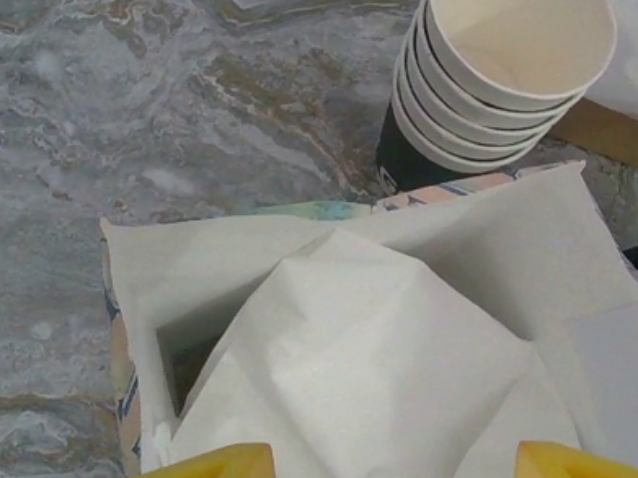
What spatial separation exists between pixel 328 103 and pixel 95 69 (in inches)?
6.05

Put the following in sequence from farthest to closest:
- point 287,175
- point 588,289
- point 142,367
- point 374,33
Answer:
1. point 374,33
2. point 287,175
3. point 588,289
4. point 142,367

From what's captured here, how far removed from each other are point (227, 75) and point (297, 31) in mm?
62

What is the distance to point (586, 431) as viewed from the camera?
0.188 m

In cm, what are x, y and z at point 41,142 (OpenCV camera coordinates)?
(-17.0, -5.9, 41.3)

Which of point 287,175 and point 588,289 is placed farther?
point 287,175

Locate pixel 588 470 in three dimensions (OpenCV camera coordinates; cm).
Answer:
(3.4, 2.9, 7.7)

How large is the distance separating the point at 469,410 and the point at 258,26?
0.336 m

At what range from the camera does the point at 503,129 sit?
0.292 meters

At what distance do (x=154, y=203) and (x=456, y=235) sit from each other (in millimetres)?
253

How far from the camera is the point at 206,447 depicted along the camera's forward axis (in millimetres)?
207

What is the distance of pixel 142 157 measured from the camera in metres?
0.418

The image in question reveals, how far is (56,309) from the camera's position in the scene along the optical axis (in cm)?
38.4

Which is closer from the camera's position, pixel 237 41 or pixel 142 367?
pixel 142 367

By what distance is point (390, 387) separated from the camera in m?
0.206

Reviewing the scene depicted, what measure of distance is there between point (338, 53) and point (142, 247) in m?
0.362

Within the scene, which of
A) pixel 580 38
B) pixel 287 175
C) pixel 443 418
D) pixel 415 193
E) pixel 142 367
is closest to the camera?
pixel 142 367

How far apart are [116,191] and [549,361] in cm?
29.6

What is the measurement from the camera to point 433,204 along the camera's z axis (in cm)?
14.6

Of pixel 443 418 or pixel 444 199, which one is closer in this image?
pixel 444 199

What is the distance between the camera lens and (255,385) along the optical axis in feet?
0.674

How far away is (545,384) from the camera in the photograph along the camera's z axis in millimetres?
203

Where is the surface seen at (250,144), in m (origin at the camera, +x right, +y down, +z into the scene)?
(-0.044, -0.062, 0.430)
